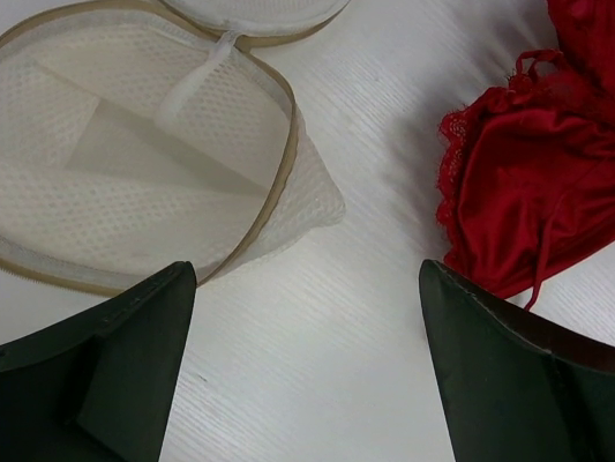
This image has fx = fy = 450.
### Is the point at column 322, row 461 farther from the camera than the point at column 31, row 379, or is it the other way around?
1: the point at column 31, row 379 2: the point at column 322, row 461
2: the point at column 322, row 461

### how far apart the point at column 319, row 278 and the point at column 202, row 127
1: 69 mm 2: 221 mm 3: 395 mm 4: 123 mm
4: 123 mm

### In this image, is the point at column 319, row 278 over 120 mm away from the camera?
1: Yes 2: No
1: Yes

### Measure how far the point at column 156, row 313 and the point at column 324, row 355 are from each other.
1: 94 mm 2: 204 mm
2: 204 mm

### Given the point at column 126, row 38 and the point at column 156, row 313, return the one closer to the camera.
1: the point at column 126, row 38 2: the point at column 156, row 313
2: the point at column 156, row 313

